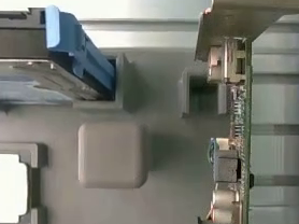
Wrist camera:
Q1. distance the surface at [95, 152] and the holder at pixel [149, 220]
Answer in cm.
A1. around 15.2 centimetres

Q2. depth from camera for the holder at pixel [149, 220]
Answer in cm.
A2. around 32.2 centimetres

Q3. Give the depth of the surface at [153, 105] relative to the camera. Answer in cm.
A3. around 32.8 centimetres

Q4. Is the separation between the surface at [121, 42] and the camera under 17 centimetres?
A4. no

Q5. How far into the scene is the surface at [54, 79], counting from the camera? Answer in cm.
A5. around 21.4 centimetres

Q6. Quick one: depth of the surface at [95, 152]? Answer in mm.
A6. around 186 millimetres

